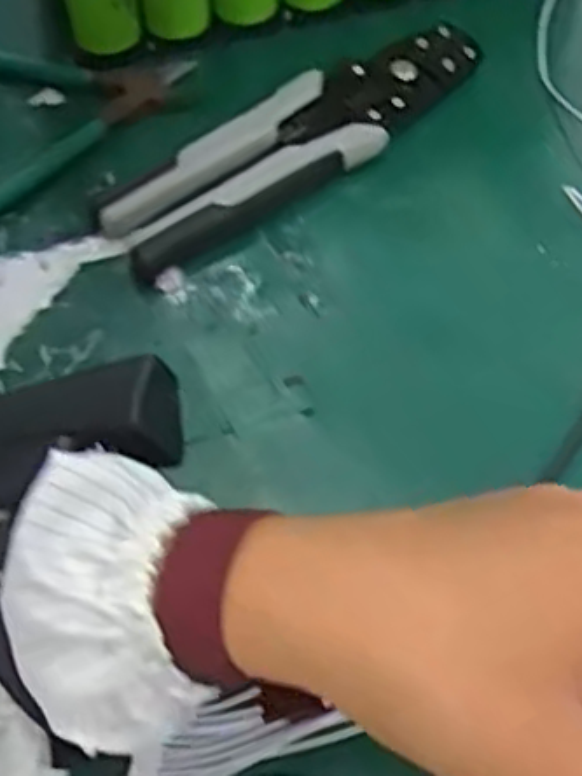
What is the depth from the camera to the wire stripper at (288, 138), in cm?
49.1
